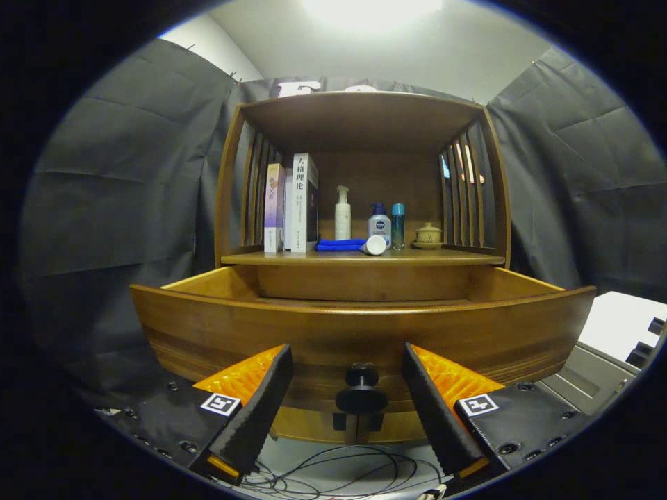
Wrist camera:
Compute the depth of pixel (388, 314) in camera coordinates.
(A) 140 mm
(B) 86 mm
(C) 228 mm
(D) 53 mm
(A)
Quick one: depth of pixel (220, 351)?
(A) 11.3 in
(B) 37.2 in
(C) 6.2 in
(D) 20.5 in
(C)
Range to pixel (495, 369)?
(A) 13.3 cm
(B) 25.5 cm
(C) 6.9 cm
(A)
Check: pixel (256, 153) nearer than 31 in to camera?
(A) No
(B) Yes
(B)
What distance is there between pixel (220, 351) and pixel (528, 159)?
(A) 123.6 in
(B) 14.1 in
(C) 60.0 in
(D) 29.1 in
(C)
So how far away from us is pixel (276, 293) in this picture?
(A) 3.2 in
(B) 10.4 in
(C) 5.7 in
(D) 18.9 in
(D)
